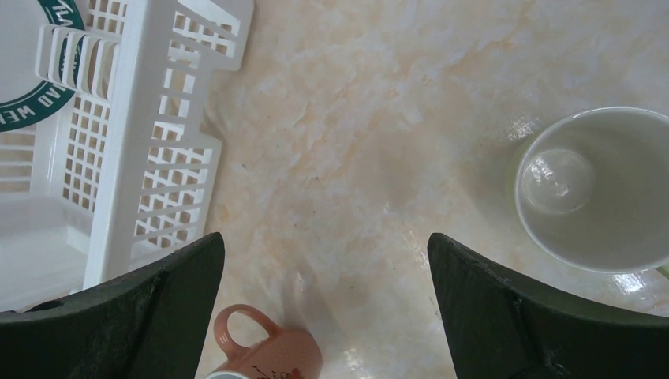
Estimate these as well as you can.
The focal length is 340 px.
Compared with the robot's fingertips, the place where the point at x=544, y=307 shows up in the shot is lower.
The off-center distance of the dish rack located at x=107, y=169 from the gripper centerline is 14.4 centimeters left.
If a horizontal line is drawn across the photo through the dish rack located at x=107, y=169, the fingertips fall below it.
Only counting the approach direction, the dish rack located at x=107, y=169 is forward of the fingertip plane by 7.3 centimeters.
